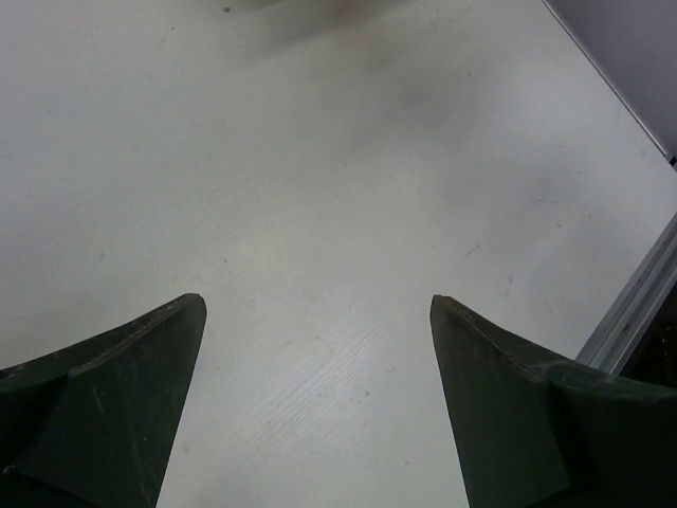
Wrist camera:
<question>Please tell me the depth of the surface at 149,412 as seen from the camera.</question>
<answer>Roughly 10.8 centimetres</answer>
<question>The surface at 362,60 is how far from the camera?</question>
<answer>Roughly 42.0 centimetres</answer>
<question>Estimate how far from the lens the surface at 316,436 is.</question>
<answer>Roughly 32.2 centimetres</answer>
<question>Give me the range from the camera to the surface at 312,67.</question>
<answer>Roughly 39.9 centimetres</answer>
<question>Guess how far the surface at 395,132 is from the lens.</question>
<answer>Roughly 41.3 centimetres</answer>
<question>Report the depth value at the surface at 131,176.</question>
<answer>Roughly 32.2 centimetres</answer>
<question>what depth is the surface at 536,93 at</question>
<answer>Roughly 49.4 centimetres</answer>
